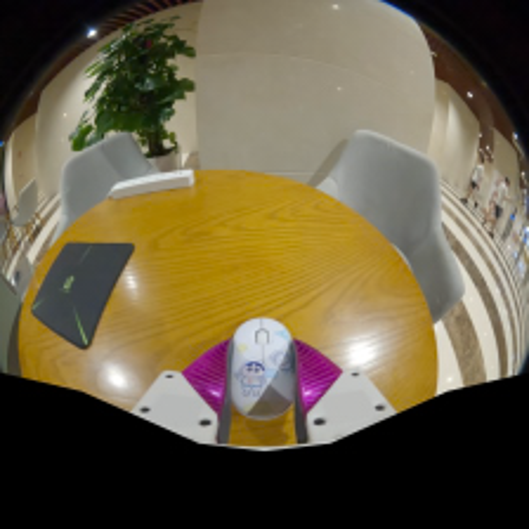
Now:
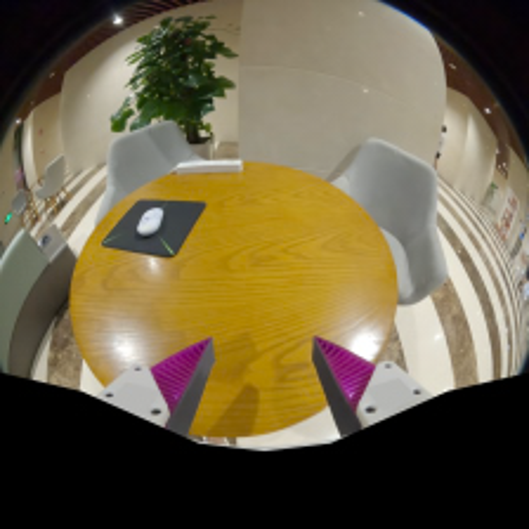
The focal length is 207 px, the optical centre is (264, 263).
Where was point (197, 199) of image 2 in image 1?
[125, 239]
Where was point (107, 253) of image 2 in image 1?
[35, 326]
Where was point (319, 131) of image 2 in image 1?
[297, 125]
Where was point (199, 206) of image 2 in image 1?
[126, 251]
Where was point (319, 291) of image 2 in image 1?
hidden
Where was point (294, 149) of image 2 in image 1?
[267, 151]
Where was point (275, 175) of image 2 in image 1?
[239, 186]
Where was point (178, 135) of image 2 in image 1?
[133, 149]
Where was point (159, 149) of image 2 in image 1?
[113, 167]
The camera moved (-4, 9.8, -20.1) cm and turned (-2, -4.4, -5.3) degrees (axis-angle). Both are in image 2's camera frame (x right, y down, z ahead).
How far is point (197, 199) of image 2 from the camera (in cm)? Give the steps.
In image 1: (125, 239)
Lens distortion: too large to triangulate
Depth ≈ 53.6 cm
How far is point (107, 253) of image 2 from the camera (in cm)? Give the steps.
In image 1: (35, 326)
Lens distortion: too large to triangulate
Depth ≈ 39.3 cm
